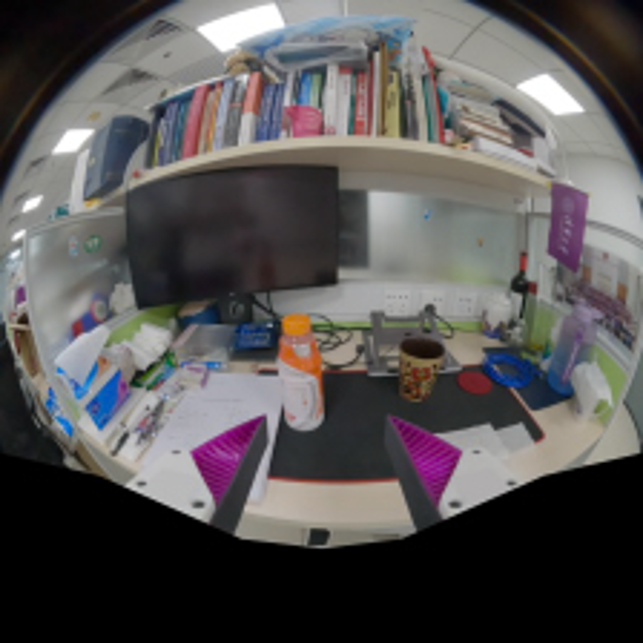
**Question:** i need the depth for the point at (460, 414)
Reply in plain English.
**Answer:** The camera is separated from the point at (460, 414) by 15.5 in.

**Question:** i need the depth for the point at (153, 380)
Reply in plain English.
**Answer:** The camera is separated from the point at (153, 380) by 18.7 in.

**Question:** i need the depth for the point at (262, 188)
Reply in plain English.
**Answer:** The camera is separated from the point at (262, 188) by 20.5 in.

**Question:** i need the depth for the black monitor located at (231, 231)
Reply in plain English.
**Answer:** The camera is separated from the black monitor located at (231, 231) by 21.3 in.

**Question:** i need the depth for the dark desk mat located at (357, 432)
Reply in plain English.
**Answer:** The camera is separated from the dark desk mat located at (357, 432) by 15.1 in.

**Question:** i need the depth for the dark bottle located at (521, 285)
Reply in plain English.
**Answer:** The camera is separated from the dark bottle located at (521, 285) by 23.3 in.

